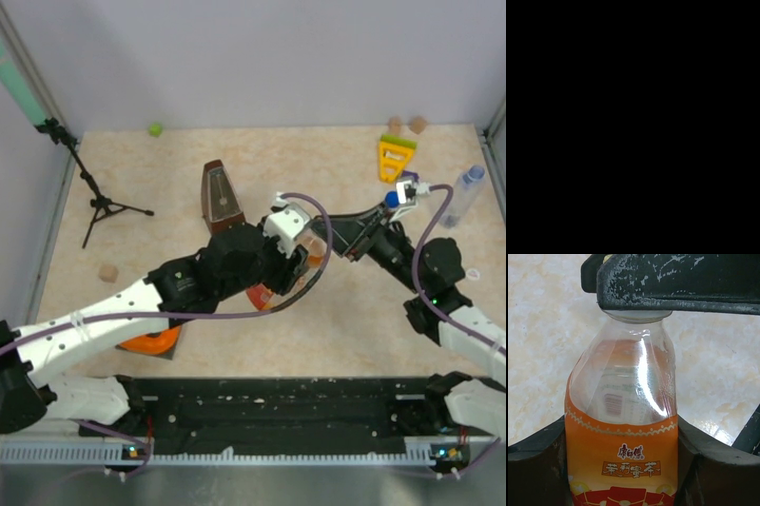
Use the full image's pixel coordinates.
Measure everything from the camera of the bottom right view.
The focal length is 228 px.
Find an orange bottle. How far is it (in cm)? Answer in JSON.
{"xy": [622, 428], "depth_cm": 8.9}
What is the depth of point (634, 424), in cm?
9.0
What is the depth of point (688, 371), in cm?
39.6
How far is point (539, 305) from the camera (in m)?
0.432
